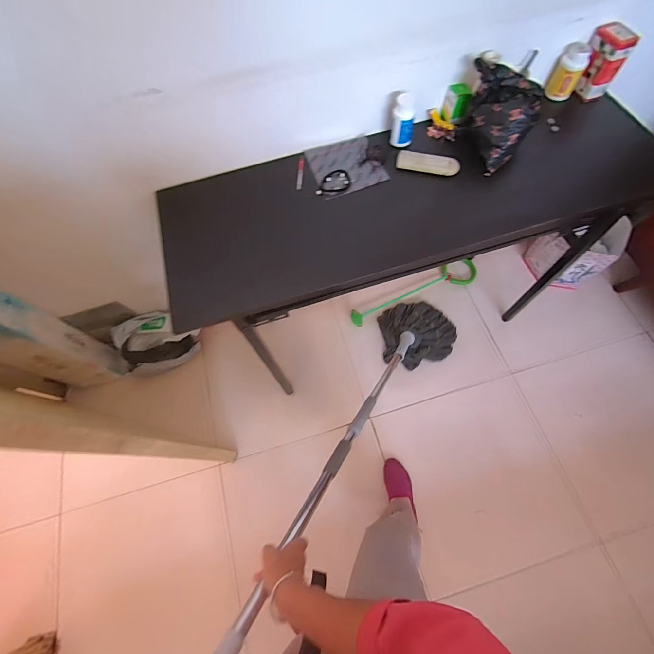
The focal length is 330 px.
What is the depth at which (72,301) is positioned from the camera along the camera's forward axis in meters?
1.244

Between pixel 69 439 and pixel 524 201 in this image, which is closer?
pixel 69 439

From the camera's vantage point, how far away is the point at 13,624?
1182 millimetres

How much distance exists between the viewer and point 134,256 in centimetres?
137.1

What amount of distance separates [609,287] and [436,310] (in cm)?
78.1

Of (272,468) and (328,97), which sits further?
(272,468)

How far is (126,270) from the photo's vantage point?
53.95 inches

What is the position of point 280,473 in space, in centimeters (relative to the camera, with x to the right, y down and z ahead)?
(-17.6, 55.4, 126.5)

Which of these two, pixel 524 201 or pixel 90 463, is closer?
pixel 524 201

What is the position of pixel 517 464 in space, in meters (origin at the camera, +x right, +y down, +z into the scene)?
(0.763, 0.549, 1.336)

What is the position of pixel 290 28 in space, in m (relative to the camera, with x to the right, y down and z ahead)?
(-0.095, -0.782, 0.876)

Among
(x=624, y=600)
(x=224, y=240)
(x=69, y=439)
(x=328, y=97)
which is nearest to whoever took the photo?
(x=69, y=439)

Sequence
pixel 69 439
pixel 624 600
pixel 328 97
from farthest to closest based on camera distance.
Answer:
pixel 624 600 → pixel 328 97 → pixel 69 439

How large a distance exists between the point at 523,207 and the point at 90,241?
145.0 centimetres

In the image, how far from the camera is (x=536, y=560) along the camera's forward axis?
49.36 inches

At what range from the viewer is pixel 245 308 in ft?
2.450

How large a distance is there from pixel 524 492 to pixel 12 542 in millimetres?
1942

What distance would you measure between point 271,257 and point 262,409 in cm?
76.9

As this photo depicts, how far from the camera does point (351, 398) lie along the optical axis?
1.304 meters

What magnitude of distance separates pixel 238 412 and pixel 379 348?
24.72 inches

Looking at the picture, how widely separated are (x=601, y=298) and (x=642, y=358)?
29.3 centimetres

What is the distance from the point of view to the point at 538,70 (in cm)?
84.2

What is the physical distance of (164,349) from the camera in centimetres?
125.6
